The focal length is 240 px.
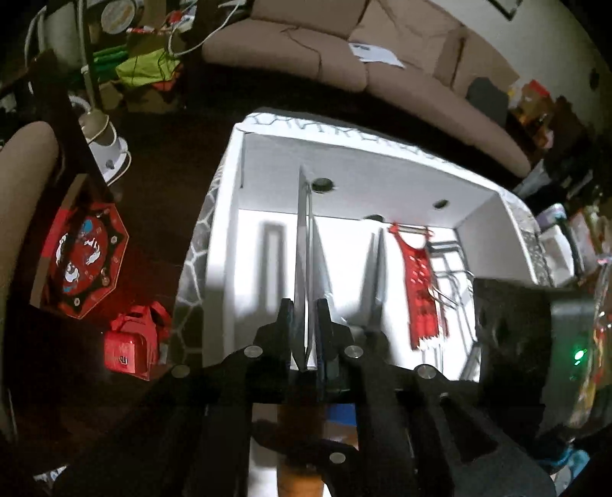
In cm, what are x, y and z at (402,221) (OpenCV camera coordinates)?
(12.0, -3.0, 27.0)

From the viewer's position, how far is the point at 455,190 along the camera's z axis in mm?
218

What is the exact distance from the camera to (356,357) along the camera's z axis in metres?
0.076

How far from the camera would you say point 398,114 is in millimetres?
770

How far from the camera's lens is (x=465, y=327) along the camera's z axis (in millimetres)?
235

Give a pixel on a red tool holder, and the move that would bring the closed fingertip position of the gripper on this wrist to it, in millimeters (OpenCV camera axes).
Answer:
[419, 283], offset (131, 7, 114)

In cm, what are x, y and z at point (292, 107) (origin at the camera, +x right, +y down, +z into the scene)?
(-4.6, -52.4, 78.1)

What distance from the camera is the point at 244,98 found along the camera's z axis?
29.28 inches

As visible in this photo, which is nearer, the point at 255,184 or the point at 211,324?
the point at 211,324

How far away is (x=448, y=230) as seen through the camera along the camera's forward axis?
294 millimetres

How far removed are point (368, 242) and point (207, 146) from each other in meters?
0.790

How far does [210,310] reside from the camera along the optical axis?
96 mm

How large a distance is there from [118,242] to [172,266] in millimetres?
235

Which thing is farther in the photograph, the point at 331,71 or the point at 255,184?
the point at 331,71

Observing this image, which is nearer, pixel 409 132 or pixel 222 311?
pixel 222 311

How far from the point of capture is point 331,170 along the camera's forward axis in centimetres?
19.4

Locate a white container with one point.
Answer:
(345, 168)

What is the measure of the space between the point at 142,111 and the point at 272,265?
3.726 feet

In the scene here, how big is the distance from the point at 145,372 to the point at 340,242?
16.65 inches

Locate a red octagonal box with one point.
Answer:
[84, 247]

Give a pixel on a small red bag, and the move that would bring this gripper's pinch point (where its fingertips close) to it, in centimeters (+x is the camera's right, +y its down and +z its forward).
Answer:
(130, 344), offset (-31.0, 13.9, 18.0)
